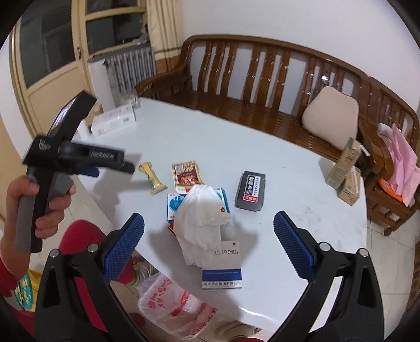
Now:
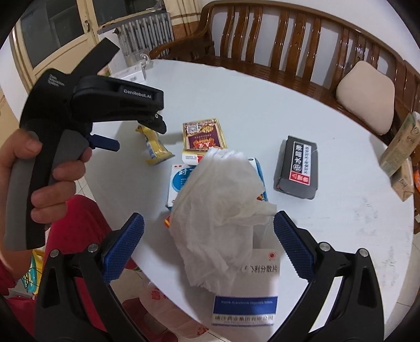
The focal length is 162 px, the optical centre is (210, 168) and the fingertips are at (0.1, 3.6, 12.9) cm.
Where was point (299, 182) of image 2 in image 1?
[250, 201]
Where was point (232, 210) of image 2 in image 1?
[207, 217]
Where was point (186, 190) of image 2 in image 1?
[182, 207]
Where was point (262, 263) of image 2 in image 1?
[228, 249]
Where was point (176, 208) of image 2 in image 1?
[177, 216]
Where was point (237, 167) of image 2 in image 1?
[208, 194]
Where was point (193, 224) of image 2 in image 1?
[187, 224]
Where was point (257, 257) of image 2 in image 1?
[224, 244]
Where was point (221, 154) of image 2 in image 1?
[199, 187]
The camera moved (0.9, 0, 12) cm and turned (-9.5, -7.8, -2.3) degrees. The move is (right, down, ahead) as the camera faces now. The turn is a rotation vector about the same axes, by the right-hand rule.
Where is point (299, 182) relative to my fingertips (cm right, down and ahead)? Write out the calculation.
Same point in image 1: (250, 201)
Lens distortion: too large to triangulate
Depth by eye: about 16.9 cm
Right of the camera: about 10.5 cm
Down from the camera: about 1.6 cm
Offset = (right, down, depth) - fingertips = (10.5, 1.6, 16.9) - (0.1, 3.6, 12.9) = (10.4, -2.0, 4.0) cm
Between the fingers? no
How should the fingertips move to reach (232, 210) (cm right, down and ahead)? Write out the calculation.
Same point in image 1: (207, 217)
Lens distortion: small
Without the rotation = (207, 217) rotated by (9.5, 7.8, 2.3) degrees = (228, 189)
Shift in y = 189 - 210 = -21 px
Pixels from centre = 189 - 168 = 21 px
Depth = (focal length * move down - pixels from centre * move ahead) / shift = (162 * 0 - 21 * 12) / (-21) = (0 - 252) / (-21) = -252 / (-21) = 12.0 cm
Right of the camera = (x - centre x) * depth / focal length = (232 - 210) * 12.0 / 162 = 1.6 cm
Down from the camera = (y - centre y) * depth / focal length = (210 - 168) * 12.0 / 162 = 3.1 cm
Offset = (right, down, depth) - fingertips = (1.6, 3.1, 12.0) - (0.1, 3.6, 12.9) = (1.5, -0.5, -0.9) cm
Between the fingers? yes
